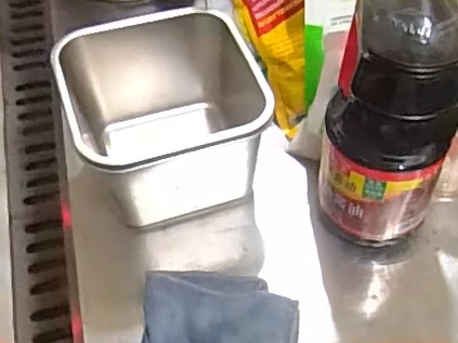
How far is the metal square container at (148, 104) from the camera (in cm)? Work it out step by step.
Endpoints: (138, 17), (193, 216)
Physical size ≈ 21.2 cm
Apparent size = √((193 - 138)² + (216 - 17)²) = 206 px
Focal length ≈ 610 px
Distance = focal length · physical size / apparent size = 610 · 21.2 / 206 = 62.8 cm
